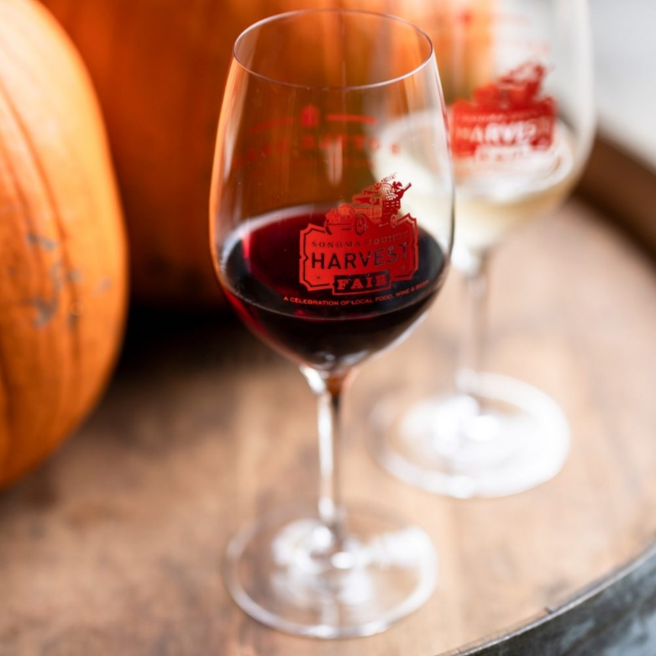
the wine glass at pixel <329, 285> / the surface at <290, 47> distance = 10.0 cm
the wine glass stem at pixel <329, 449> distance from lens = 54.9 cm
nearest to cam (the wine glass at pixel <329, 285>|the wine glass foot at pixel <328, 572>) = the wine glass
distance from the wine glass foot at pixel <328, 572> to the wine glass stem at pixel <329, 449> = 4.6 cm
